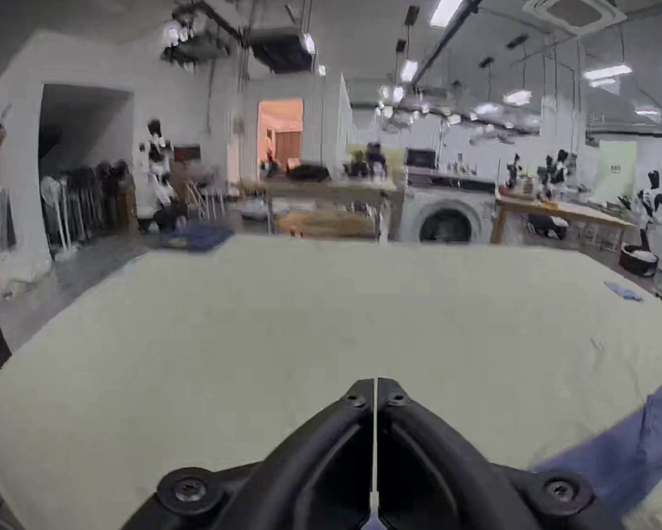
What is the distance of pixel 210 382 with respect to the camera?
34.8 centimetres

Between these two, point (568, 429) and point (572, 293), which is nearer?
point (568, 429)

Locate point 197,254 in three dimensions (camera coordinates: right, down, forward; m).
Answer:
(-0.451, -0.036, 0.835)

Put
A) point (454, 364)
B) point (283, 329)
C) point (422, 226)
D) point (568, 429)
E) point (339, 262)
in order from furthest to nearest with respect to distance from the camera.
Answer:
1. point (422, 226)
2. point (339, 262)
3. point (283, 329)
4. point (454, 364)
5. point (568, 429)

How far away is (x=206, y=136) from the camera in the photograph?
528.2 cm

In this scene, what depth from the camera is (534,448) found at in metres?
0.210

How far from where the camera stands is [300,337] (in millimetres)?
457

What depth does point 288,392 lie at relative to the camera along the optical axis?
339mm

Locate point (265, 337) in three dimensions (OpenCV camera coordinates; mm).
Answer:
(-119, 127, 456)

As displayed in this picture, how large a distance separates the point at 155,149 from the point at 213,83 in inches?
129.21

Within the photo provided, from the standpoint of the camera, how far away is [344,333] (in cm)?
47.1

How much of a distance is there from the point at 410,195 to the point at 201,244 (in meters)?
1.128

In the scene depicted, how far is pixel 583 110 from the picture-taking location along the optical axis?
376.6 centimetres

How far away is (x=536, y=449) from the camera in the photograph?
0.677 feet

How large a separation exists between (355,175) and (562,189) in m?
3.466

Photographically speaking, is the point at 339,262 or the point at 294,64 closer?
the point at 339,262

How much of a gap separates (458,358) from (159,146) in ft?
12.930

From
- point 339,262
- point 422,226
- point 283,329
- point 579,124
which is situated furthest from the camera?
point 579,124

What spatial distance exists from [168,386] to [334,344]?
279 millimetres

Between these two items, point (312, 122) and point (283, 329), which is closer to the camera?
point (283, 329)

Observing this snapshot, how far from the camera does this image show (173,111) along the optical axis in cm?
427.5

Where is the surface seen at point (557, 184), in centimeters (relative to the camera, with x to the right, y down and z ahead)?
(366.4, -136.6, 313.4)

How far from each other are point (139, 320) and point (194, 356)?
19.8cm
